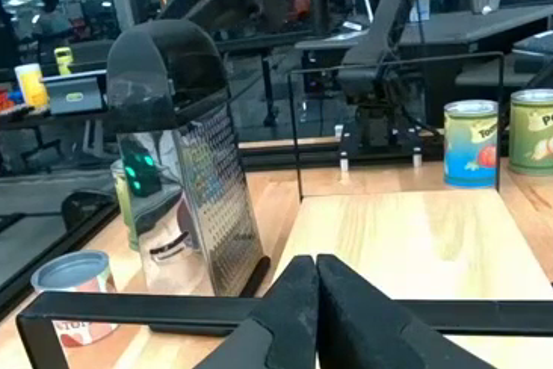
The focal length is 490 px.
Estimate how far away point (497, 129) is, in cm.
59.3
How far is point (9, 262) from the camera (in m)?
2.629
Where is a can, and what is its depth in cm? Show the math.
Location: (541, 105)
Opposite edges: (536, 175), (541, 90)
Size in pixels = √((541 - 536)² + (175 - 90)²) = 85 px
Actual size ≈ 10.8 cm
Depth = focal length × actual size / size in pixels = 490 × 10.8 / 85 = 62.3 cm
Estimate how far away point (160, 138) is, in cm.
35.3
